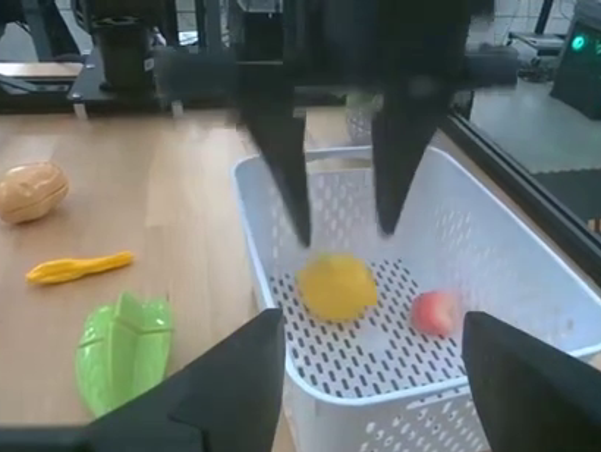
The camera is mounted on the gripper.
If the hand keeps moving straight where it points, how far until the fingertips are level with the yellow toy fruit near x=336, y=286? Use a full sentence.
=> The approach depth from the fingertips to the yellow toy fruit near x=336, y=286 is about 0.18 m.
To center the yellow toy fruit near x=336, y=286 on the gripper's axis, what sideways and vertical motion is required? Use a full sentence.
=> It's 0.01 m to the left and 0.06 m down in the gripper's frame.
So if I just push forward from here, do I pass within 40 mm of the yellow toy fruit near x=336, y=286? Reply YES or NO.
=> NO
